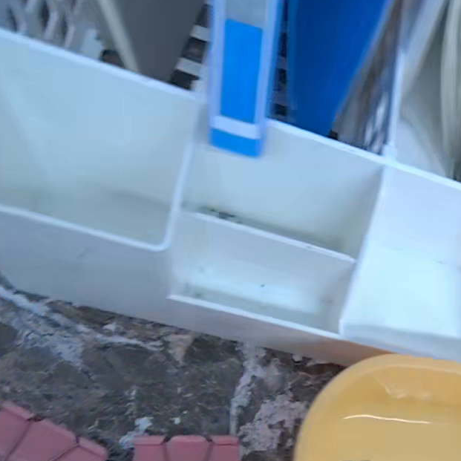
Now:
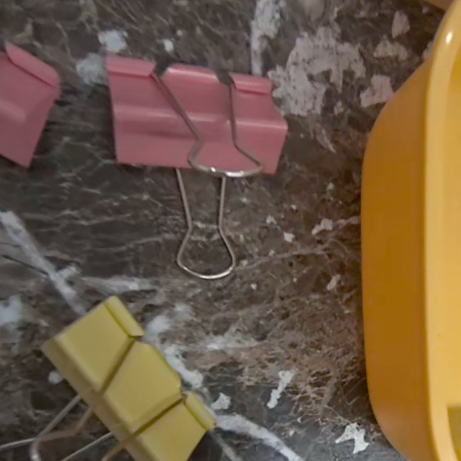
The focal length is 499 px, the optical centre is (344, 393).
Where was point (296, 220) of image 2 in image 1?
out of view
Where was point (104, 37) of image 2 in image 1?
[138, 421]
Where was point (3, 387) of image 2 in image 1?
out of view
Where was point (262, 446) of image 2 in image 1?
out of view
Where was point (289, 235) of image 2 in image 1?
out of view
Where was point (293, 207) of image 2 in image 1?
out of view
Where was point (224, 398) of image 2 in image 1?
out of view
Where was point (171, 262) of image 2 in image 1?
out of view
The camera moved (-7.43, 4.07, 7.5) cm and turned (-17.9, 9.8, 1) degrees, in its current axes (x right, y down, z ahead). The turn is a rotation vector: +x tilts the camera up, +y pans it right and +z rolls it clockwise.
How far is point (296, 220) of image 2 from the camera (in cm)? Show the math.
Match in image 1: out of view, so can't triangulate
Depth by eye ~ 18.2 cm
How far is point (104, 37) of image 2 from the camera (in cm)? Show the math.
Match in image 1: (138, 421)
Lens distortion: small, but non-square pixels can throw off triangulation
Depth by eye ~ 15.1 cm
